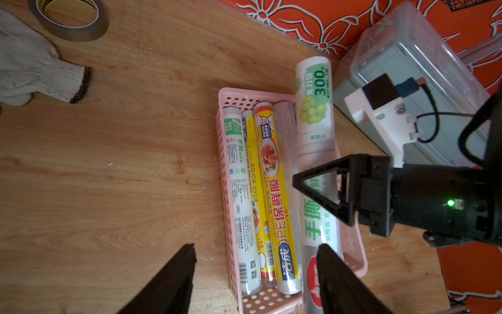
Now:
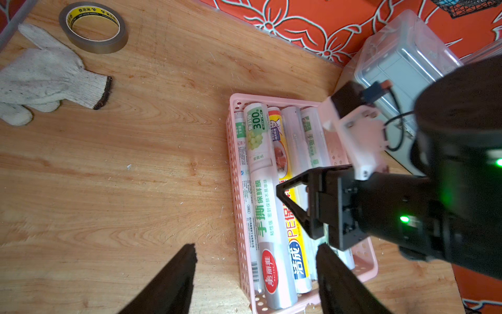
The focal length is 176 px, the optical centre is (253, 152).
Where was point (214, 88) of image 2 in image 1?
[203, 81]
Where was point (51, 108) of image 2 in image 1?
[21, 102]
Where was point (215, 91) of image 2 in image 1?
[205, 84]
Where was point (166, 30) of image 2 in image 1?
[151, 17]
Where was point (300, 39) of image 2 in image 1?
[295, 30]
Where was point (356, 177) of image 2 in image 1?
moved
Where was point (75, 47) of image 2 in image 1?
[48, 34]
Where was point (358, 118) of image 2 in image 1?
moved
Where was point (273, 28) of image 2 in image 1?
[267, 18]
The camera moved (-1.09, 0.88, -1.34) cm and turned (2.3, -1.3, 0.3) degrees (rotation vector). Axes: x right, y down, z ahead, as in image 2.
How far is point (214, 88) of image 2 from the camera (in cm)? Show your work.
Same point in image 1: (203, 81)
Lens distortion: small
With the camera's turn undone = (203, 81) rotated by (-2.3, 1.3, -0.3) degrees = (208, 90)
Shift in x = 208 − 214 = -6 px, too small to triangulate
Estimated depth ≈ 41.2 cm
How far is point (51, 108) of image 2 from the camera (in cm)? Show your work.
Same point in image 1: (21, 102)
Lens distortion: small
With the camera's turn undone = (21, 102) rotated by (-2.3, 1.3, -0.3) degrees = (34, 112)
Shift in x = 34 − 51 = -17 px
Pixels from centre = 34 − 253 = -219 px
Depth = (focal length × move right − pixels from centre × move ahead) / shift = (176 × (-1.09) − (-219) × (-1.34)) / (-17) = (-191.84 − 293.46) / (-17) = -485.3 / (-17) = 28.5 cm
